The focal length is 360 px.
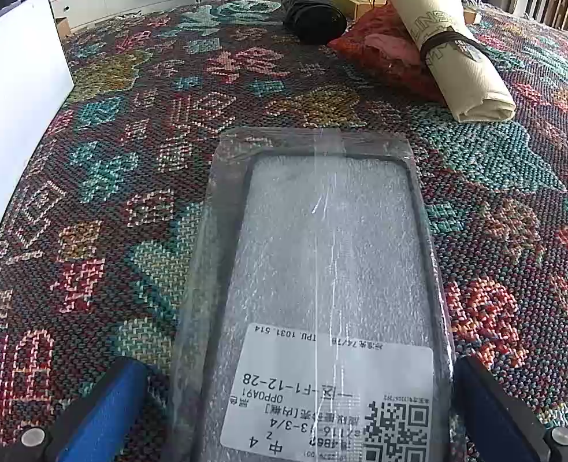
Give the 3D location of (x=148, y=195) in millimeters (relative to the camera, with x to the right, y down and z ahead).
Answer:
(-66, -18, 164)

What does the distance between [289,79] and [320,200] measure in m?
0.13

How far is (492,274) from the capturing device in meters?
0.13

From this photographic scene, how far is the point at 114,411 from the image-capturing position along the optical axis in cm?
8.0

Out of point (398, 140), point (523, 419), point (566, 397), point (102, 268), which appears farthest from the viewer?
point (398, 140)

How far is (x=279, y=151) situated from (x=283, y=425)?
0.395 ft

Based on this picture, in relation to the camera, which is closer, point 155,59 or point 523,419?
point 523,419

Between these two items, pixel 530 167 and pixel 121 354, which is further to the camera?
pixel 530 167

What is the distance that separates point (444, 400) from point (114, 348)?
0.372 ft

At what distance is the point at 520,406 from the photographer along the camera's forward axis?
6.8 centimetres

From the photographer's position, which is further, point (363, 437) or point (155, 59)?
point (155, 59)

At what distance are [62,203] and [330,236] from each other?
14.2cm

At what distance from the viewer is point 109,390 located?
8.1 cm

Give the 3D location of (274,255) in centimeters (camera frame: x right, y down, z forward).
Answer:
(-0.3, 0.9, 12.6)

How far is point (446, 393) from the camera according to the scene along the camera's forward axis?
0.297ft

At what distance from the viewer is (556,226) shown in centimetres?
14.6

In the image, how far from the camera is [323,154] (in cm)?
16.3

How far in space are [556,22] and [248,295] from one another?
8.466ft

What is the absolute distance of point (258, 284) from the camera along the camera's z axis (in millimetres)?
118

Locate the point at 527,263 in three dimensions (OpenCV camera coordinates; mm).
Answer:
(109, 13, 133)

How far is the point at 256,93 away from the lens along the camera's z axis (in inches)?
8.76

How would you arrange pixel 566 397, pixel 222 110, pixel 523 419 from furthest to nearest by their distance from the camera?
pixel 222 110
pixel 566 397
pixel 523 419

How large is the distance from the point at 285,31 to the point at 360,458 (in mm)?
343
